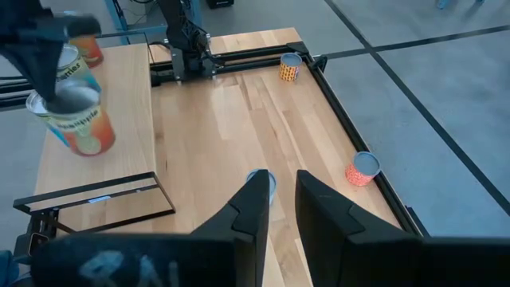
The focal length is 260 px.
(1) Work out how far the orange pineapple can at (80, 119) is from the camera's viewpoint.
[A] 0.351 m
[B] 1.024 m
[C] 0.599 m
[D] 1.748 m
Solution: [A] 0.351 m
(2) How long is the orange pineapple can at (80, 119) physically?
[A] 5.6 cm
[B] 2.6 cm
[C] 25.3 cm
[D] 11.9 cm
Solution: [D] 11.9 cm
